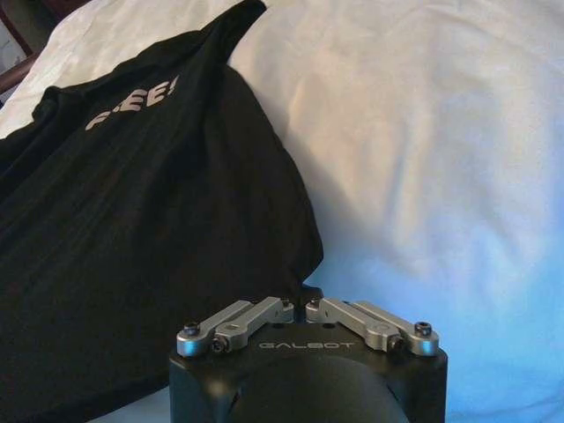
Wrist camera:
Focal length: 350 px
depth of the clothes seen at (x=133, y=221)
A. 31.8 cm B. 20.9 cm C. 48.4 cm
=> A
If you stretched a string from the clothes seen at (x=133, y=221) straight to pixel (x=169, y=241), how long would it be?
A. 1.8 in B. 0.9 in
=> A
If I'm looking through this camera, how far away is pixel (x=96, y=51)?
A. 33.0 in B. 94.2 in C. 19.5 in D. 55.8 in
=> A
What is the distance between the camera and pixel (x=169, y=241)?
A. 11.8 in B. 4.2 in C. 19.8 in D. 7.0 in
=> A
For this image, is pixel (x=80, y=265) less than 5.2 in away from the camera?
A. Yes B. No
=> B
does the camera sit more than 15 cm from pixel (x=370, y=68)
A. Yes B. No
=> A
